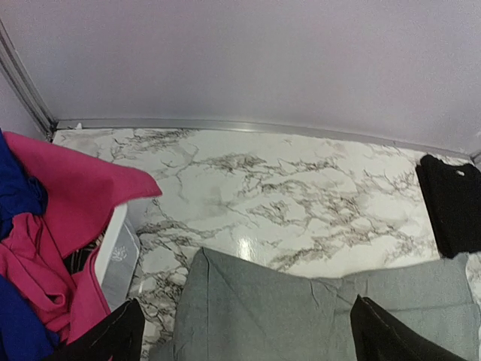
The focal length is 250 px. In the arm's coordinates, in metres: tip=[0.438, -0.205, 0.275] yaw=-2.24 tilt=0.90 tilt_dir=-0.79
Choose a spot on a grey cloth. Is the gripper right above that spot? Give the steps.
Grey cloth: at (243, 311)
Spot straight below the gripper: (220, 306)
Gap right in the picture ~ 0.032 m
Gap up in the picture ~ -0.008 m
Picture right, in the arm's axes = (cos(yaw), sin(yaw)) = (cos(-2.24), sin(-2.24)) = (-0.620, -0.784)
Picture up, in the arm's axes = (-sin(yaw), cos(yaw)) = (0.784, -0.620)
Move = gap right * picture right + gap up * picture up = 0.032 * (-0.620, -0.784) + (-0.008) * (0.784, -0.620) = (-0.026, -0.020) m
Goal = tip + move = (0.438, -0.205) + (-0.026, -0.020) = (0.412, -0.225) m
Length of the move = sqrt((-0.026)**2 + (-0.020)**2) = 0.033 m
Lined up (within 0.02 m)? 0.033 >= 0.02, so no
